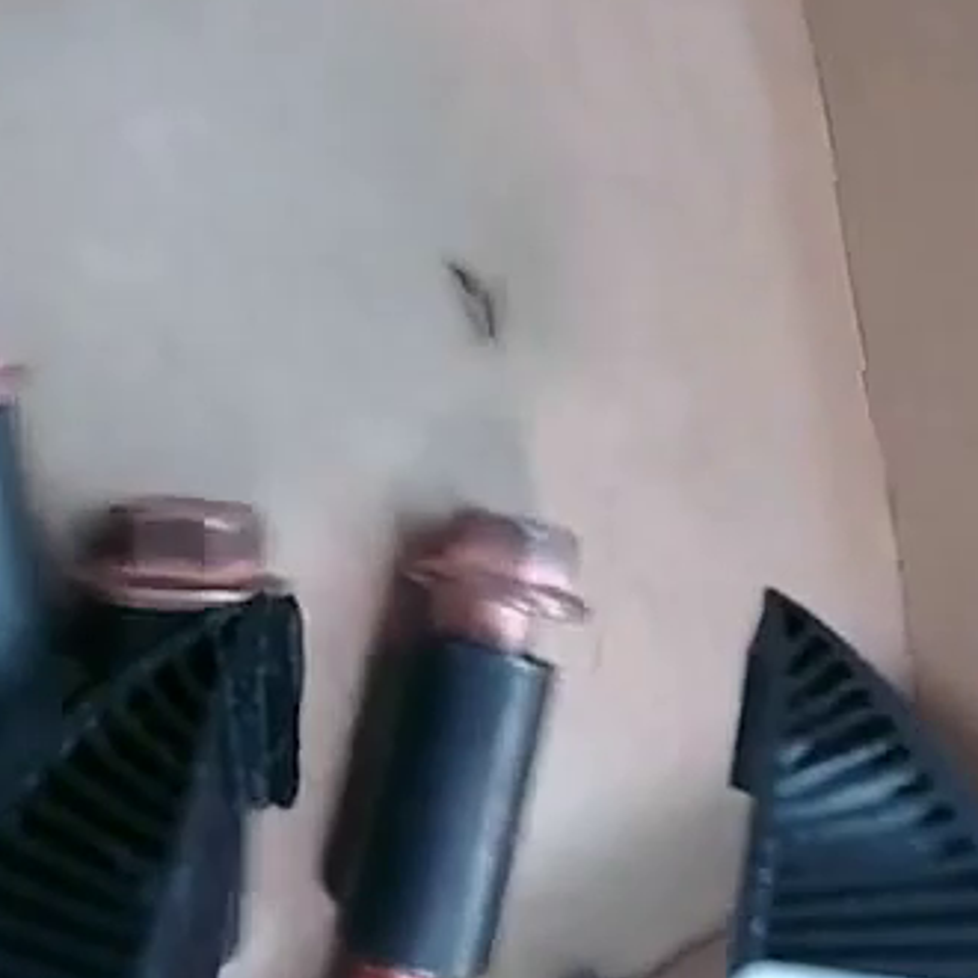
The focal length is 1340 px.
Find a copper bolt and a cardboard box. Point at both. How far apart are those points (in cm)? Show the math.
Copper bolt: pixel (167, 552), depth: about 13.5 cm
Cardboard box: pixel (173, 31), depth: about 15.2 cm
Difference in the image plane: about 5.7 cm
Depth difference = 15.2 - 13.5 = 1.7 cm
Total distance = sqrt(difference in the image plane^2 + depth difference^2) = sqrt(5.7^2 + 1.7^2) = 5.9 cm
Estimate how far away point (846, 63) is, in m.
0.20
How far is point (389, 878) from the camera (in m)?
0.16
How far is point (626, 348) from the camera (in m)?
0.19
